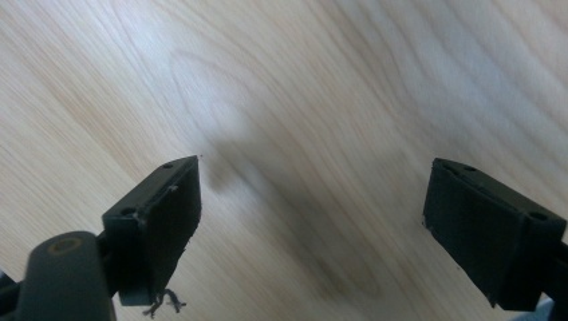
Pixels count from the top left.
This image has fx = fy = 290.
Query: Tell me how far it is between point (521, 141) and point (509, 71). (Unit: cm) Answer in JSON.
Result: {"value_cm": 2.6}
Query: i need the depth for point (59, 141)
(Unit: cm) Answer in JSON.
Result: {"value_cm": 11.6}
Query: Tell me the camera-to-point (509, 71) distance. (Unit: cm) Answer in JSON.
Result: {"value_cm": 10.1}
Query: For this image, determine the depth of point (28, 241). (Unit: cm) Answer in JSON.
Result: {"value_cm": 12.8}
